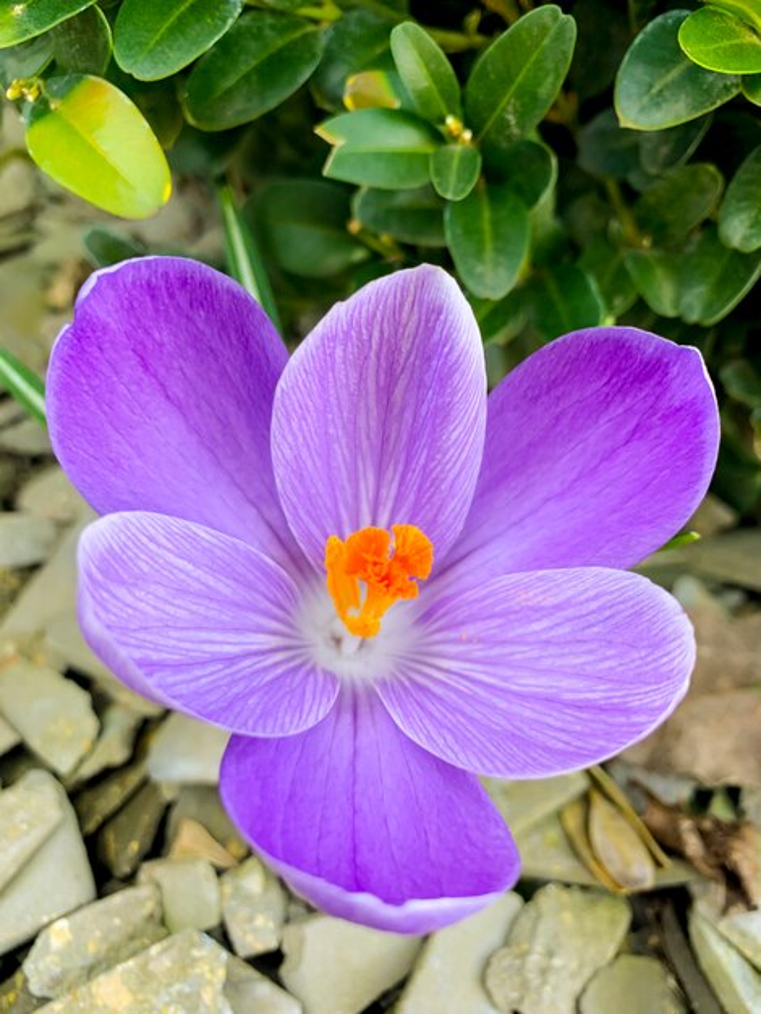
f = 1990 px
Of the two, the crocus petal located at 543,671 and the green leaf located at 245,256, which is closest to the camera?
Answer:
crocus petal
please estimate depth for the purple crocus flower
In mm, please. Leave out the unit.
Answer:
223
Find the distance between the gray stone located at 156,982 and the camera. In mm, please. Leave out the unit.
Answer:
220
